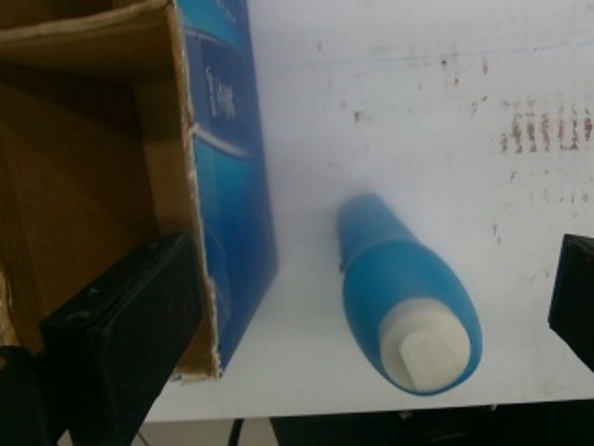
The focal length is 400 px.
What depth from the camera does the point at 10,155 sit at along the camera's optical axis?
20.2 cm

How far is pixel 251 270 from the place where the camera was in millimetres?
246

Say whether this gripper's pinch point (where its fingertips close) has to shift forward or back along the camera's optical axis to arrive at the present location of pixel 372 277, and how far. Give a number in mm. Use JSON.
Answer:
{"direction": "forward", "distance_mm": 55}

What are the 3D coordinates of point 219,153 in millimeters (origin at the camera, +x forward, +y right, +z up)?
(197, -36, 33)

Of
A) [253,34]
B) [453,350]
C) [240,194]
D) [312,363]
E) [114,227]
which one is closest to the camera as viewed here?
[453,350]

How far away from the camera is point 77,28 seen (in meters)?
0.179

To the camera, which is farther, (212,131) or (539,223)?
(539,223)

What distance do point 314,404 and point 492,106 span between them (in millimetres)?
294

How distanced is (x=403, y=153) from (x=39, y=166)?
237mm

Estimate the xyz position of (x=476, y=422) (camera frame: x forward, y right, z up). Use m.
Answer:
(0.631, 0.293, -0.327)

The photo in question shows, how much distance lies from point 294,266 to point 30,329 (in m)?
0.185

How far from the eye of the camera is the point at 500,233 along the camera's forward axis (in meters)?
0.317

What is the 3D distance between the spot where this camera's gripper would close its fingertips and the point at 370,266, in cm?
6.1

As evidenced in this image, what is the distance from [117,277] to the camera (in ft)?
0.257

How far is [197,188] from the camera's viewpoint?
0.165 meters

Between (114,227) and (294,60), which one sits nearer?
(114,227)

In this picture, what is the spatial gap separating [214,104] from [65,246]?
0.119 meters

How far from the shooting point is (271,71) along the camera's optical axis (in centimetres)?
31.2

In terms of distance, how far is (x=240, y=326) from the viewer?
21.3 centimetres

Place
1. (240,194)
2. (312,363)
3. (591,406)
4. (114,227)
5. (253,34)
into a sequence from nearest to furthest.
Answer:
(240,194)
(114,227)
(253,34)
(312,363)
(591,406)

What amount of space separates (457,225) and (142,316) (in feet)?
0.957

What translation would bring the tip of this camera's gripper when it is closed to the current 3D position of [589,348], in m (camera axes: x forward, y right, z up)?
(-0.033, 0.042, -0.019)

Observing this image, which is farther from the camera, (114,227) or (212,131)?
(114,227)

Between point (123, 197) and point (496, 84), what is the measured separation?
28.9 centimetres

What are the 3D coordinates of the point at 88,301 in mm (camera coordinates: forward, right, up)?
(70, -35, -13)

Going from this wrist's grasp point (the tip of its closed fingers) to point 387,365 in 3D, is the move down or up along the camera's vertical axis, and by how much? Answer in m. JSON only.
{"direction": "down", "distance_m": 0.045}

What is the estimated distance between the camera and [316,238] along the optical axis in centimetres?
33.2
